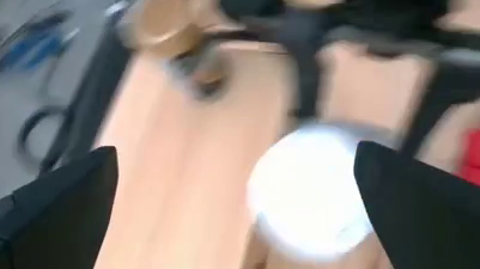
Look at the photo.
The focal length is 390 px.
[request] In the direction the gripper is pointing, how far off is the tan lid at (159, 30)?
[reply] 21.8 cm
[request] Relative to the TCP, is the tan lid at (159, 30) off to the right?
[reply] nope
